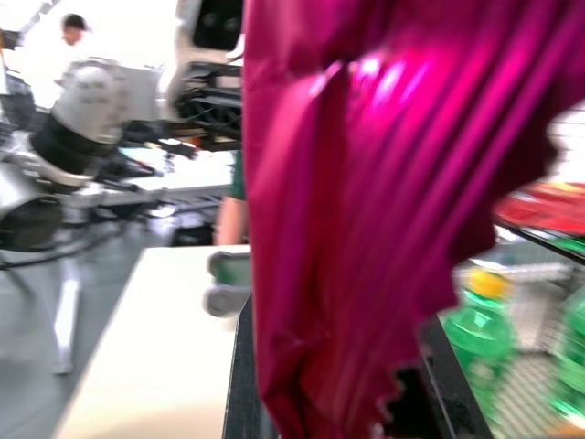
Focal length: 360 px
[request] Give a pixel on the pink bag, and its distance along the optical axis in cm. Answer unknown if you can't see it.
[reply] 366,209, 6.1 centimetres
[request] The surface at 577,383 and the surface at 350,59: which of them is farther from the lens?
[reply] surface at 577,383
